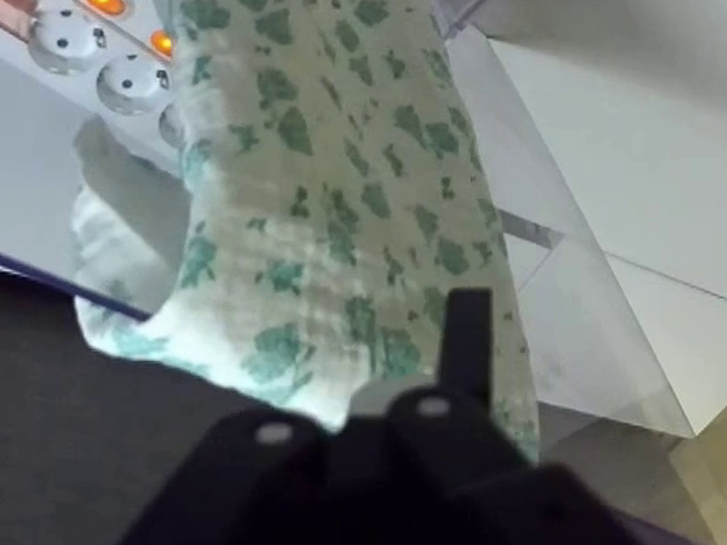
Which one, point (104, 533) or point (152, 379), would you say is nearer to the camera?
point (104, 533)

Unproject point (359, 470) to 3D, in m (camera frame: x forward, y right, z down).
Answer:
(0.120, 0.000, 0.023)

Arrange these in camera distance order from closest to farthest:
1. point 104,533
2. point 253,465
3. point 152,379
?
point 253,465
point 104,533
point 152,379

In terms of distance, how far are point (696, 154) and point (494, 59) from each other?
0.779ft

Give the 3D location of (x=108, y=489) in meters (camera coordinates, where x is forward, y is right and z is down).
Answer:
(0.634, -0.151, 0.131)

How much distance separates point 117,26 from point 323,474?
1.583 ft

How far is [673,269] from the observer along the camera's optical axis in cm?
86.5

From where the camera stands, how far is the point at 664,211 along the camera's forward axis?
0.81 m

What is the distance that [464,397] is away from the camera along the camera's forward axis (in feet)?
0.41

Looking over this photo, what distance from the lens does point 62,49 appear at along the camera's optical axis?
1.822 ft

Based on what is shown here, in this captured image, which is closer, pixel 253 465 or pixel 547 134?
pixel 253 465

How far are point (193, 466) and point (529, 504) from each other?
3.8 cm

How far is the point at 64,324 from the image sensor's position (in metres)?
0.72

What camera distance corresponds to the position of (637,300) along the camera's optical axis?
88.2 cm

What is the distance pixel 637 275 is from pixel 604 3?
0.925 feet

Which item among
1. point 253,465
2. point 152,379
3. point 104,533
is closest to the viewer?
point 253,465

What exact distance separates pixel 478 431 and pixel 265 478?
0.03m

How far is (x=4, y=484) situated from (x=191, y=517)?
0.54m

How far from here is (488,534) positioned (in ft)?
0.31

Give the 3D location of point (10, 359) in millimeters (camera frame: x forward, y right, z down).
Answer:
(671, -220, 54)

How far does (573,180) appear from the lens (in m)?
0.77

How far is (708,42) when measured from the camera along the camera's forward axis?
0.70m
